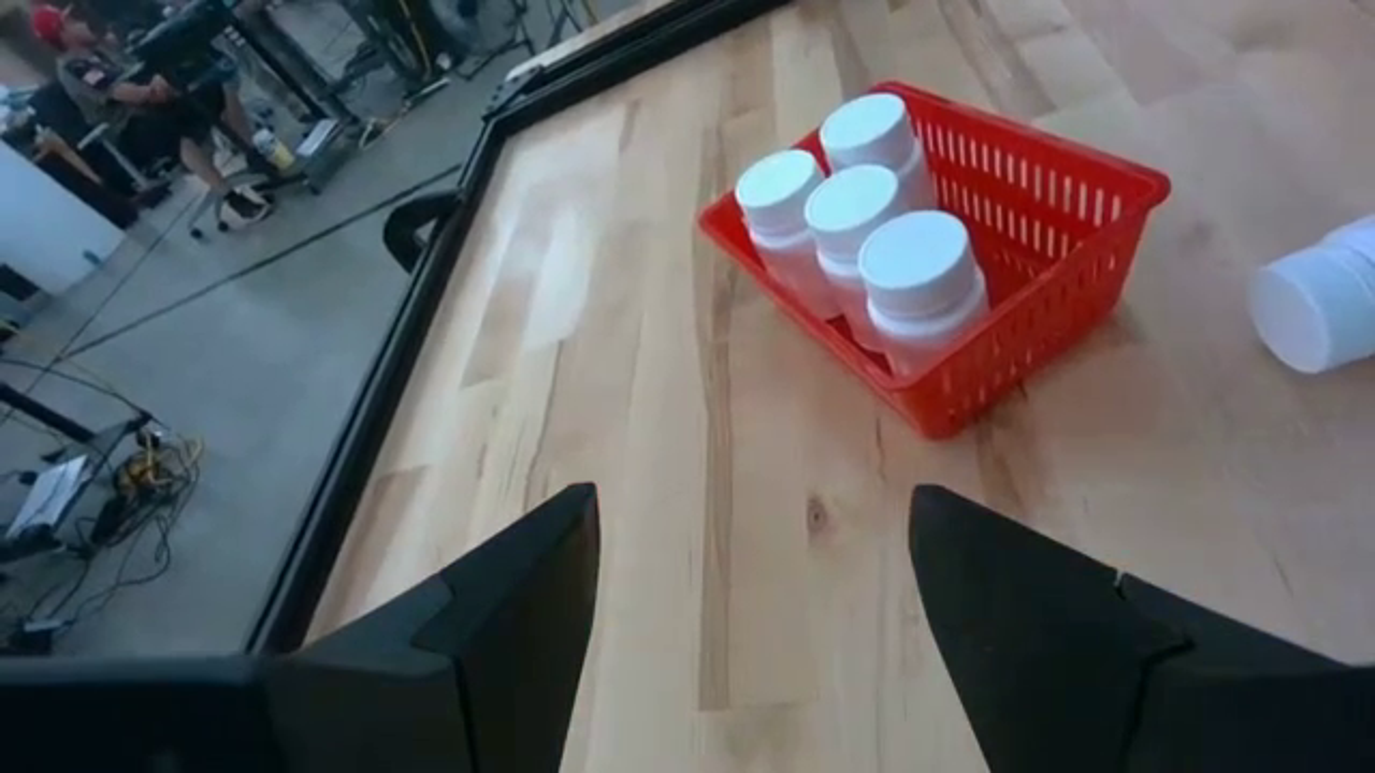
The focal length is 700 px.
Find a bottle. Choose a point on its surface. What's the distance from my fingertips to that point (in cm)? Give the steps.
Where the fingertips would meet: at (758, 514), depth ≈ 11.0 cm
Bottle: at (918, 269), depth ≈ 21.9 cm
Ahead = object depth - fingertip depth = 21.9 - 11.0 = 10.9 cm
Right of the fingertips ≈ 6.1 cm
Down from the fingertips ≈ -5.8 cm
Total distance = sqrt(ahead^2 + right^2 + down^2) = sqrt(10.9^2 + 6.1^2 + (-5.8)^2) = 13.8 cm
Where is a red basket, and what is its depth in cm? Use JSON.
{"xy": [1053, 202], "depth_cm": 26.1}
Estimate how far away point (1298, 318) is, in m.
0.205
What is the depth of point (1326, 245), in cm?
20.4
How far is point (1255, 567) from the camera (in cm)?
19.3
